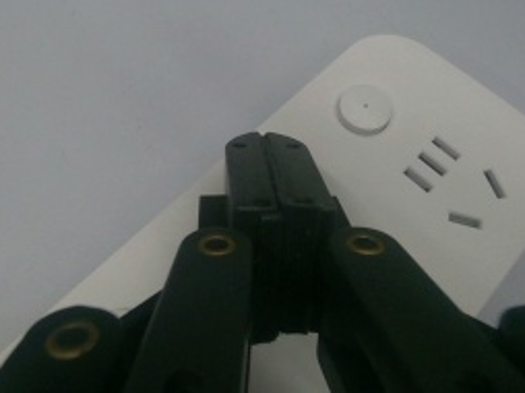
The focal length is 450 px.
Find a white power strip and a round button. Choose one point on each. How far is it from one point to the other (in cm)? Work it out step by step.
White power strip: pixel (443, 168), depth ≈ 11.4 cm
Round button: pixel (362, 102), depth ≈ 12.1 cm
Offset in the image plane ≈ 2.5 cm
Depth offset = 12.1 - 11.4 = 0.7 cm
Distance = √(offset in the image plane² + depth offset²) = √(2.5² + 0.7²) = 2.6 cm
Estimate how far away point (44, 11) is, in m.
0.177
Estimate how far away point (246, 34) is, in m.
0.173
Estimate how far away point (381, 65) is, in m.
0.128
